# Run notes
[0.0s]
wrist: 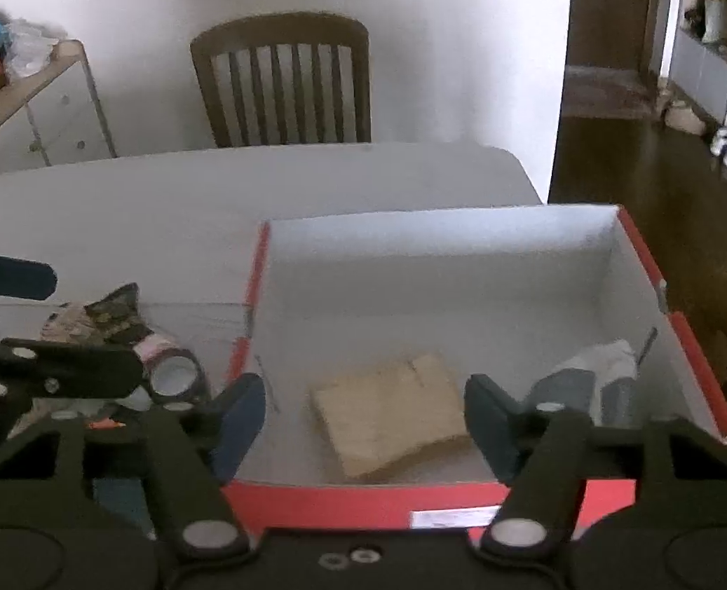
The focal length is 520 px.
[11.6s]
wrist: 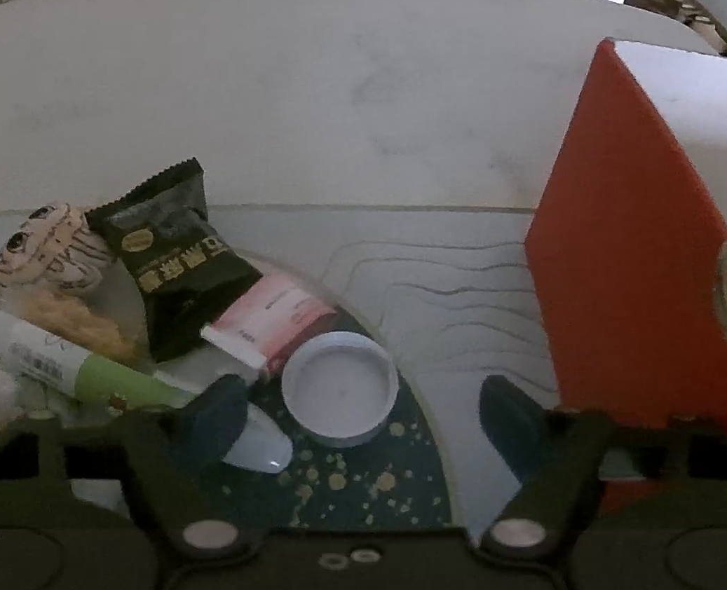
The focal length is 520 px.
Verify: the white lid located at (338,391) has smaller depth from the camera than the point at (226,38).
Yes

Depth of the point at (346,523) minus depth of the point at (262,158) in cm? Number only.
-9.5

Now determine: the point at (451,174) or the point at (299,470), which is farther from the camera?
point at (451,174)

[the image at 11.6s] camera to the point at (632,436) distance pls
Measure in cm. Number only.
8.5

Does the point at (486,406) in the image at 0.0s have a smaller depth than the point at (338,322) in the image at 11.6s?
Yes

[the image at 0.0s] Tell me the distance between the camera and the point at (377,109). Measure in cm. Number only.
130.1

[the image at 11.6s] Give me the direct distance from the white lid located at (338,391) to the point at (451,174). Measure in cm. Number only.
13.2

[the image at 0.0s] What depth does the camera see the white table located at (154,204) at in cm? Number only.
60.1

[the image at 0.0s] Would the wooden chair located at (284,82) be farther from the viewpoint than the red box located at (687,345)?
Yes

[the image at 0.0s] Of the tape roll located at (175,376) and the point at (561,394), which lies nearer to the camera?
point at (561,394)

